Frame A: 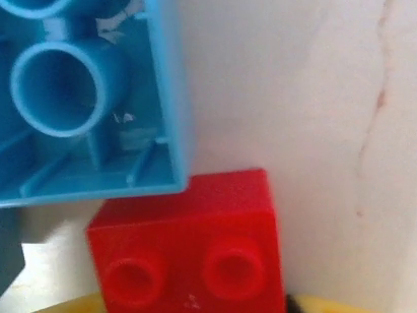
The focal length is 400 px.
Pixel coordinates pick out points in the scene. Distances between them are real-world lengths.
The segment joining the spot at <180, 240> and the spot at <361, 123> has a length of 1.6 inches.
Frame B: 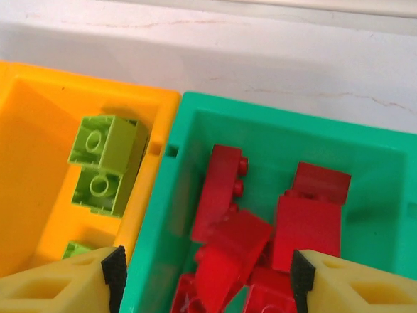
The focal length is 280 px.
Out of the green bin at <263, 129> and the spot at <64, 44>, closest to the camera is the green bin at <263, 129>.
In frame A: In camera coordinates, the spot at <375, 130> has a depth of 3.0 inches.
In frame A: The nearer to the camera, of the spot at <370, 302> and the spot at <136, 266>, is the spot at <136, 266>.
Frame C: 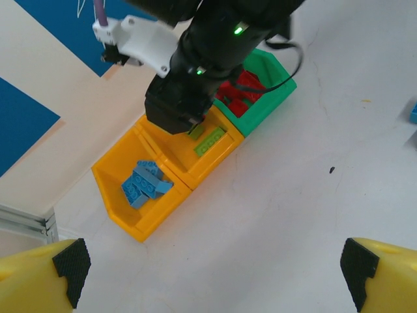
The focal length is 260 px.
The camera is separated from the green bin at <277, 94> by 16.2 inches.
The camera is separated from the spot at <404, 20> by 16.0 inches.
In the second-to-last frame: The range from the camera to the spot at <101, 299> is 2.9 inches.
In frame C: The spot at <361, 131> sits 13.9 inches from the camera.
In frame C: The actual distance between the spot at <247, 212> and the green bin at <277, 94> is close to 7.5 inches.
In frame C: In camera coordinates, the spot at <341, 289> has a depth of 11.0 inches.
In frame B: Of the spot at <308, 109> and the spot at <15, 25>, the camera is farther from the spot at <15, 25>.
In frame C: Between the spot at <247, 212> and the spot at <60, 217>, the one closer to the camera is the spot at <247, 212>.
